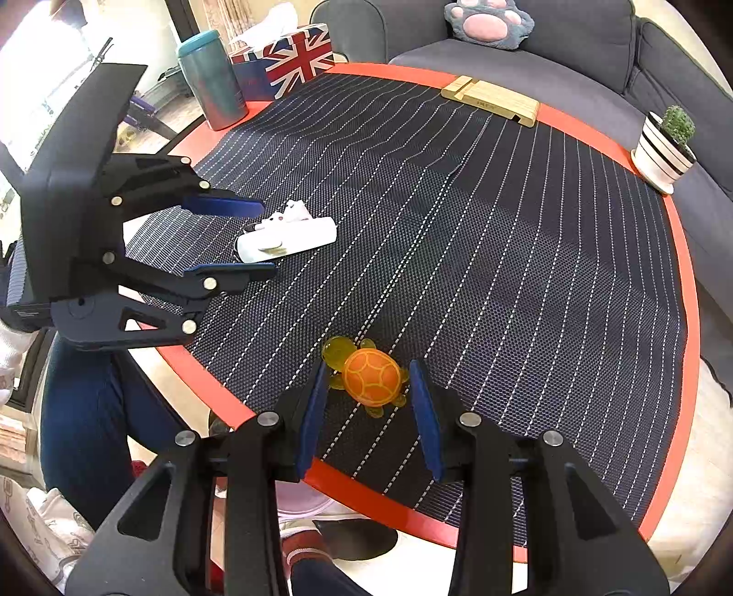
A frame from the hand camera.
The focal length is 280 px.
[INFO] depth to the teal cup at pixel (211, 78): 251 mm.
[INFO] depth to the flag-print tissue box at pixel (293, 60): 316 mm.
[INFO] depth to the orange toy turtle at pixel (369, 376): 115 mm.
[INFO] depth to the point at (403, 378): 121 mm.
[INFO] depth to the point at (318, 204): 225 mm.
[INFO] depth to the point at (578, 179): 220 mm.
